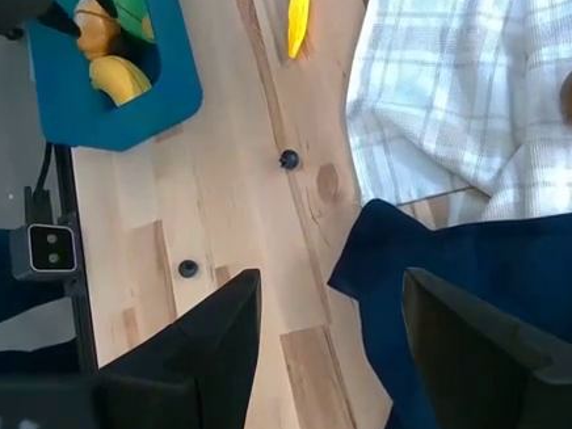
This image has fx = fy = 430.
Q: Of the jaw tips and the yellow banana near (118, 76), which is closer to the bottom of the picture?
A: the jaw tips
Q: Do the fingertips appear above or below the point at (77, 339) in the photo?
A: above
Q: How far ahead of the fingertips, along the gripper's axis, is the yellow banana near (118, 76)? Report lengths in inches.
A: 11.6in
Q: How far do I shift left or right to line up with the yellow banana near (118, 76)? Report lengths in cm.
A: left 16.8cm
